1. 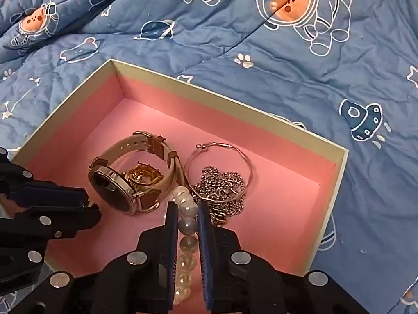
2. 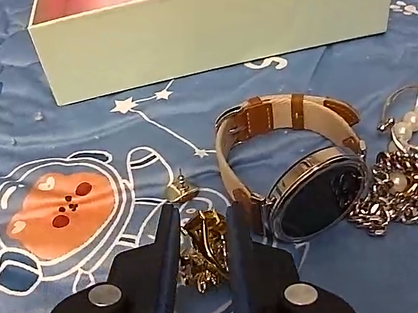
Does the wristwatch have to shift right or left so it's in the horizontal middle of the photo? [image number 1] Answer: Right.
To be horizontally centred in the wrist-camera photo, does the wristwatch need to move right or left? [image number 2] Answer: Left.
